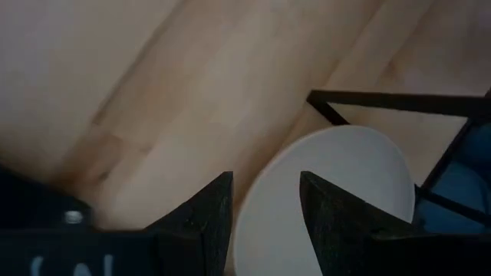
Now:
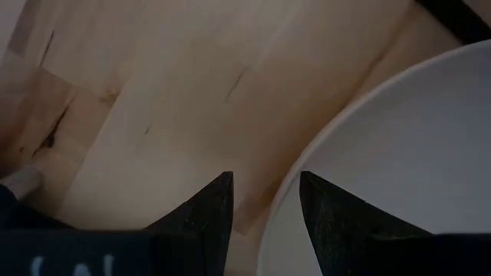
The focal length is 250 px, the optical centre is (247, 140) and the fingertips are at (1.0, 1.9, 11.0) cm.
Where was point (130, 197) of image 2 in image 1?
[150, 210]
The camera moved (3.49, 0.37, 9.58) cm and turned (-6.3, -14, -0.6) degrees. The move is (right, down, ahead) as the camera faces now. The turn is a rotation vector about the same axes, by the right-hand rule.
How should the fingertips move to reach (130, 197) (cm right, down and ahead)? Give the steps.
Match in image 1: (150, 210)
Lens distortion: small
Corrected for the turn = (150, 210) rotated by (6.3, 14, 0.6) degrees = (216, 177)
Shift in x = 216 - 130 = 86 px
Pixels from centre = 216 - 247 = -31 px
Depth = (focal length * move right - pixels from centre * move ahead) / shift = (250 * 3.49 - (-31) * 9.58) / 86 = (872.5 - (-296.98)) / 86 = 1169.48 / 86 = 13.6 cm
Right of the camera = (x - centre x) * depth / focal length = (130 - 247) * 13.6 / 250 = -6.4 cm
Down from the camera = (y - centre y) * depth / focal length = (197 - 140) * 13.6 / 250 = 3.1 cm
From the fingertips = (right, down, depth) - fingertips = (-6.4, 3.1, 13.6) - (1.0, 1.9, 11.0) = (-7.4, 1.2, 2.6) cm
Between the fingers? no
